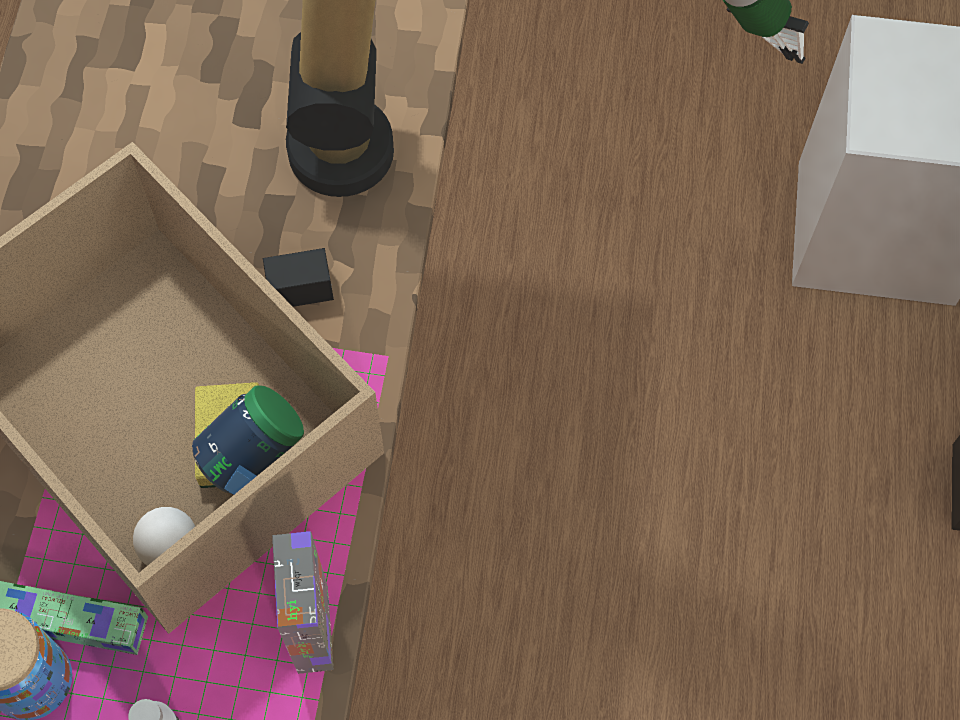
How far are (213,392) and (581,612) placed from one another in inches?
39.54

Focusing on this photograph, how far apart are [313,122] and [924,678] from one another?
1400 millimetres

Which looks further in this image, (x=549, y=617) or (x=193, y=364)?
(x=549, y=617)

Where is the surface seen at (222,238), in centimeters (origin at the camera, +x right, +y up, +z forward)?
(-27.0, 12.8, 163.0)

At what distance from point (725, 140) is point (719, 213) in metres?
0.16

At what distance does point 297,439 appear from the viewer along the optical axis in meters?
1.60

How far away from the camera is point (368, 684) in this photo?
246.7 cm

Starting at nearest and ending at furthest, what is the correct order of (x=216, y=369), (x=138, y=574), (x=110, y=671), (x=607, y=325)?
(x=138, y=574), (x=110, y=671), (x=216, y=369), (x=607, y=325)

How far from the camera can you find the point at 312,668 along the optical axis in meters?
1.60

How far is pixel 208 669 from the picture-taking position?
5.292 ft

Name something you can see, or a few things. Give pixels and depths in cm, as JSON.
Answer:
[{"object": "box", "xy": [300, 276], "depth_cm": 174.7}, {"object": "cube", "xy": [239, 480], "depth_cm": 156.7}]

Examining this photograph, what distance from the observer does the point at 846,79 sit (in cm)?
243.8

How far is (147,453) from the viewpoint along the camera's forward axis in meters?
1.71

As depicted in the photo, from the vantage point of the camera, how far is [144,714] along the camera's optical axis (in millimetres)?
1464

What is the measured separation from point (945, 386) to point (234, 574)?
1.50m

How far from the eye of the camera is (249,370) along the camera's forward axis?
68.91 inches

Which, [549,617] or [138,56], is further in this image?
[549,617]

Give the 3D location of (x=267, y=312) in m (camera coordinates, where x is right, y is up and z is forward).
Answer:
(-0.227, 0.051, 1.656)
